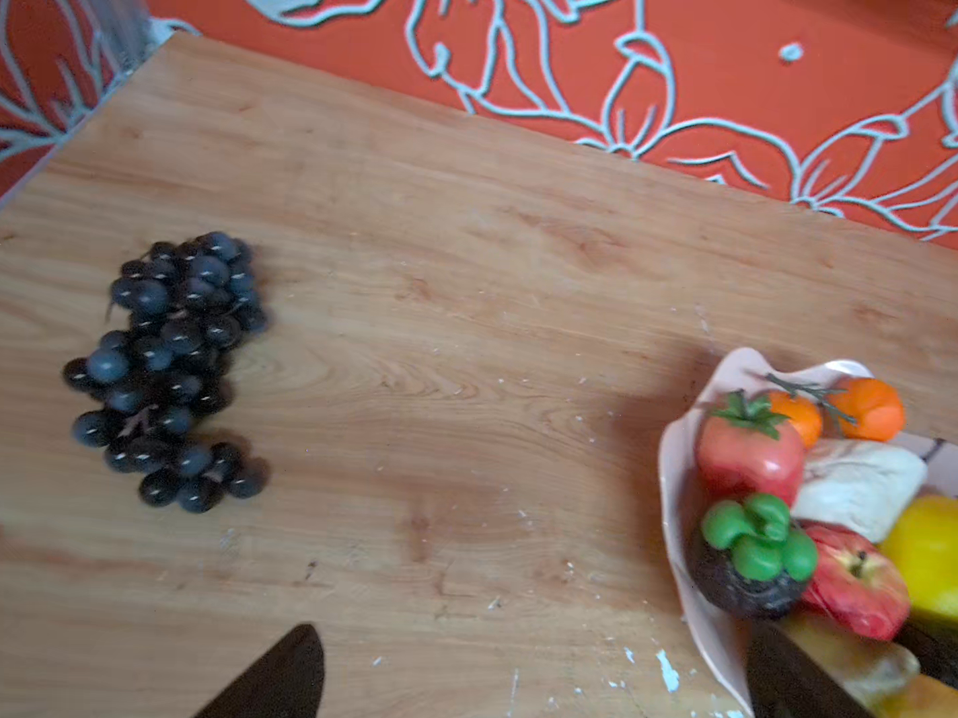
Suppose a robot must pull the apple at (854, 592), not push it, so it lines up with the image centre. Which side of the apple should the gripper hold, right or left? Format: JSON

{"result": "left"}

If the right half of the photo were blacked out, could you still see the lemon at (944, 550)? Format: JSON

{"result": "no"}

